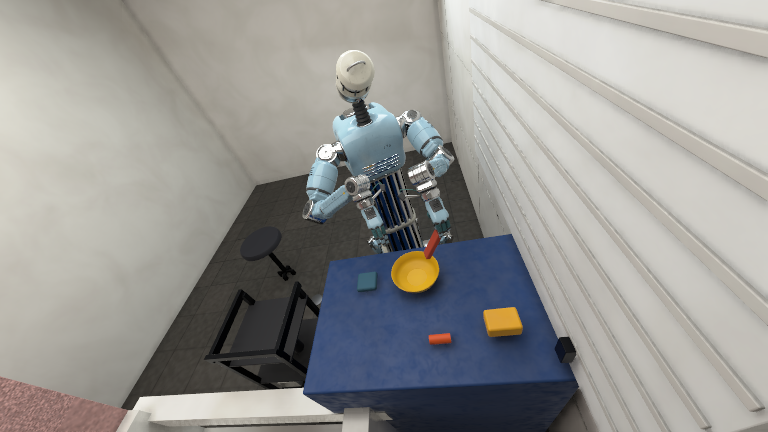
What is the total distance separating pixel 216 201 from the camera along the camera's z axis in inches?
123.95

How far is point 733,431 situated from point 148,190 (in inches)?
130.51

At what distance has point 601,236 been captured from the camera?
1.646 feet

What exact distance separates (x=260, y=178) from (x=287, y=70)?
1579mm

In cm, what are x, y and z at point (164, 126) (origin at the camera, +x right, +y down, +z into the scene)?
(-217.8, -88.8, 267.5)

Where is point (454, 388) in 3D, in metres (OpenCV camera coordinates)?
(0.211, 0.517, 0.808)

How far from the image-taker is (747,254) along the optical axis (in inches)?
10.46

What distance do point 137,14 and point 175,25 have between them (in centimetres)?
32.9

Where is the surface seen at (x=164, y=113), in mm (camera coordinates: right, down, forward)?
(-2198, -1026, 2700)

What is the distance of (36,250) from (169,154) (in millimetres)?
1288

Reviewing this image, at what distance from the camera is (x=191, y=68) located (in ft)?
9.389

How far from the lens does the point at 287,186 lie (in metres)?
3.651

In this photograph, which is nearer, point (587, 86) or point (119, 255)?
point (587, 86)

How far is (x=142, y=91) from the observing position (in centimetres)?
252.1

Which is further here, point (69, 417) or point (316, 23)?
point (316, 23)

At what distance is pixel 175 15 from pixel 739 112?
371.8 cm

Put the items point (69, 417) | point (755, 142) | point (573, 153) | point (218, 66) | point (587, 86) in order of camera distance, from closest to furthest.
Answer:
1. point (755, 142)
2. point (587, 86)
3. point (573, 153)
4. point (69, 417)
5. point (218, 66)

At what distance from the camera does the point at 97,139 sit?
2.106m

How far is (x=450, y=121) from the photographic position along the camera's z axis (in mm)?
3126

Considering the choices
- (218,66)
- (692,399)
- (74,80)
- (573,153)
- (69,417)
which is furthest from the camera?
(218,66)

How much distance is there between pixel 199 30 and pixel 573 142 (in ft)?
11.297

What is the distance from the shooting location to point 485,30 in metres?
0.988
